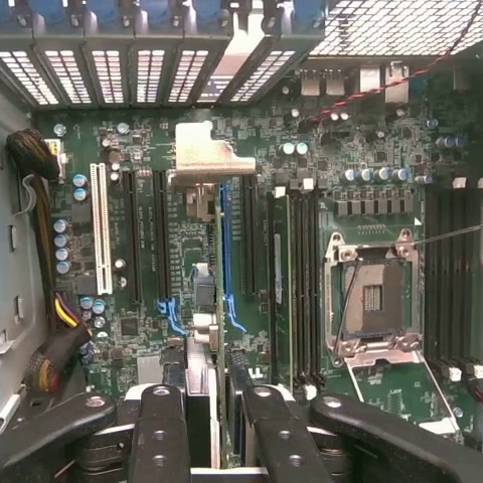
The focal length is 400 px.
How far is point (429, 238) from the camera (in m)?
0.281
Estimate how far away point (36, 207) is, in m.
0.247
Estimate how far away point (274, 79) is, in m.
0.225
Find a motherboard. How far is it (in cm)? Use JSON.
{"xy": [288, 252], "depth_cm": 25.4}
